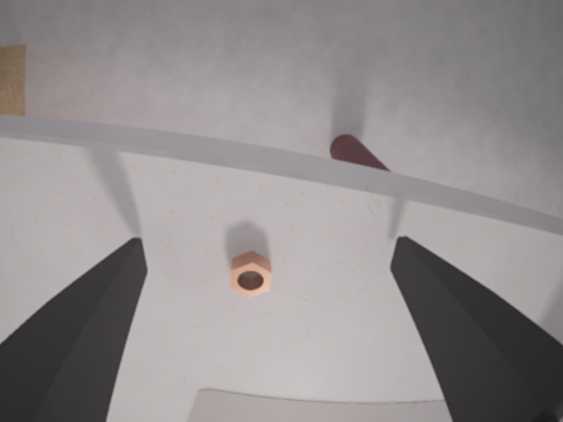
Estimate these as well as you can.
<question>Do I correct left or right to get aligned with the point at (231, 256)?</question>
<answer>left</answer>
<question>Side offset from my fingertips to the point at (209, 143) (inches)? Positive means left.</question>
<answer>+1.0</answer>
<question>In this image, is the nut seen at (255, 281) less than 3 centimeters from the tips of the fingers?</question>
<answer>Yes.</answer>
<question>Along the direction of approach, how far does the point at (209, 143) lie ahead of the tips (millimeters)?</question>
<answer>23</answer>
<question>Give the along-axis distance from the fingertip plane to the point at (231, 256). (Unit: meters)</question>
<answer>0.006</answer>
